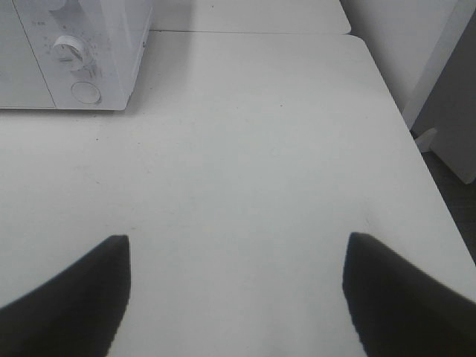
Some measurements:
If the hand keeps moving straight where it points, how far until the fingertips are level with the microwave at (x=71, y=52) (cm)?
34.6 centimetres.
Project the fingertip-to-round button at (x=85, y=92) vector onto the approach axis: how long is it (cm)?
39.2 centimetres.
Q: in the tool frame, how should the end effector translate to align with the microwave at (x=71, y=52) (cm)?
18.1 centimetres to the left, 3.9 centimetres up.
